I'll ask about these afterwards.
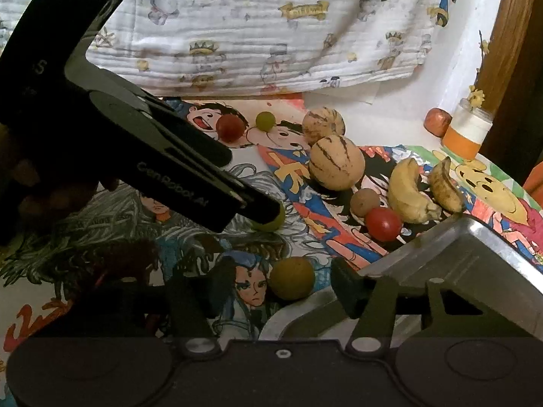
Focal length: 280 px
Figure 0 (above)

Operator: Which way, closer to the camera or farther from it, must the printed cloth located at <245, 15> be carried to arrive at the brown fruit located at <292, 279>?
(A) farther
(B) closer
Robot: (B) closer
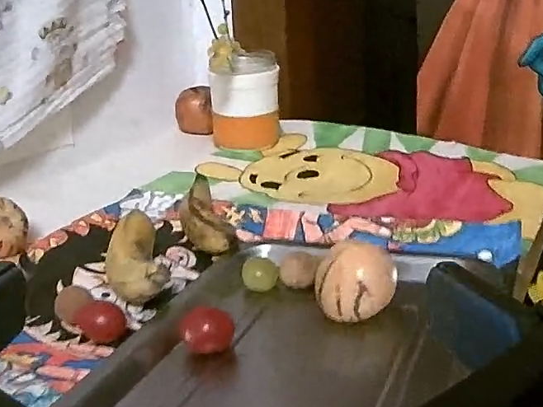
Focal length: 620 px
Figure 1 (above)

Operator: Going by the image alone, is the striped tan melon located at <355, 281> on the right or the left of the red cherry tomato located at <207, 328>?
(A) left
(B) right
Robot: (B) right
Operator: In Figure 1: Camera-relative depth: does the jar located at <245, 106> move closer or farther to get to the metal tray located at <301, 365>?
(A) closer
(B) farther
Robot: (A) closer
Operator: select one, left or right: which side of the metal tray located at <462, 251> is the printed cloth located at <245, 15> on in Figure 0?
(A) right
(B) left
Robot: (B) left
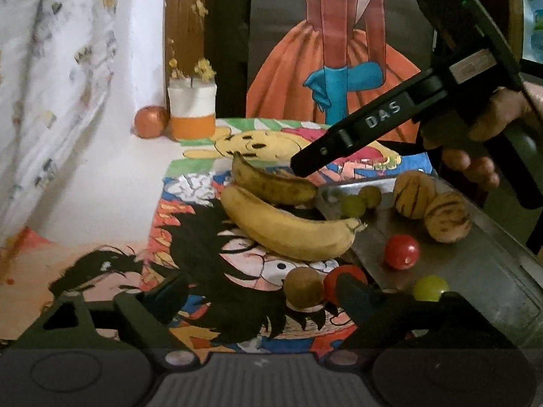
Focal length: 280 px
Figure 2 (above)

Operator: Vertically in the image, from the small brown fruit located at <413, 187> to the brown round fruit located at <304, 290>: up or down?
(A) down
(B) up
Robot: (A) down
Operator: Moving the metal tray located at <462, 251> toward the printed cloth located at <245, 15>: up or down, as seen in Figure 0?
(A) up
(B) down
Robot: (A) up
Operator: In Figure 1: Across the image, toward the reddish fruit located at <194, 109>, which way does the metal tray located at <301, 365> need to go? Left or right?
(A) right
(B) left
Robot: (B) left
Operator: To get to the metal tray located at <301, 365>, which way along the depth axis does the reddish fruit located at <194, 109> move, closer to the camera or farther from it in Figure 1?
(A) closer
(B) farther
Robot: (A) closer
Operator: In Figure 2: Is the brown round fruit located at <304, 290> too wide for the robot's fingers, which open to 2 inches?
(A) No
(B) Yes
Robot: (A) No
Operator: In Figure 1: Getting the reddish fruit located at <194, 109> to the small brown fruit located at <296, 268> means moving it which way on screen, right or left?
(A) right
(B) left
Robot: (A) right
